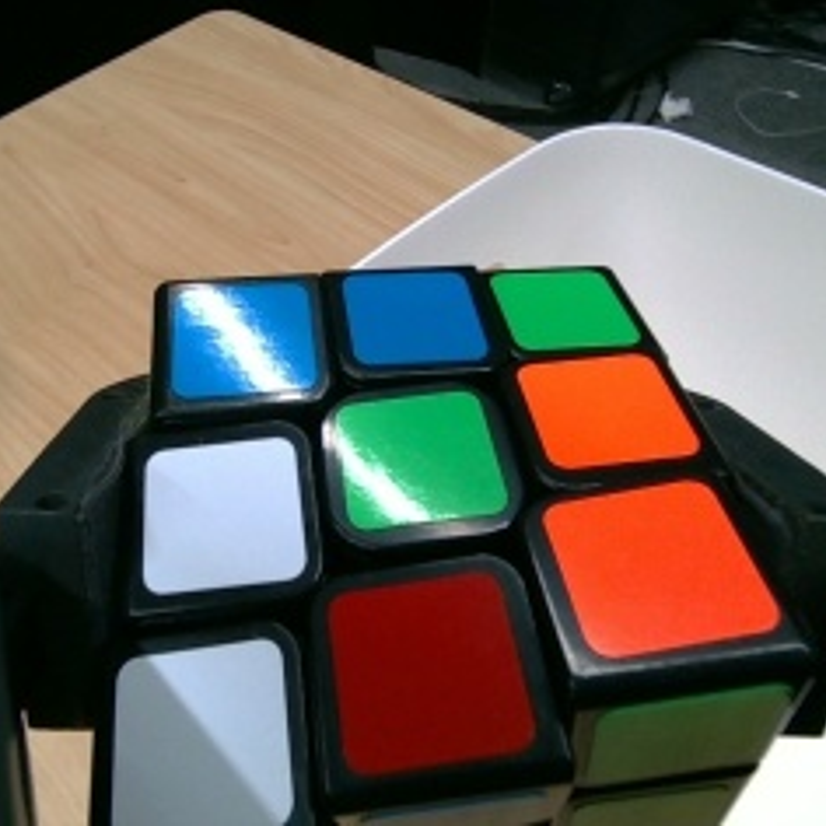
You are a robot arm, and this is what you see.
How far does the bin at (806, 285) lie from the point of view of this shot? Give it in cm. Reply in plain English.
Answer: The bin at (806, 285) lies at roughly 24.1 cm from the camera.
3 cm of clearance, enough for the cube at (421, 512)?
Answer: yes
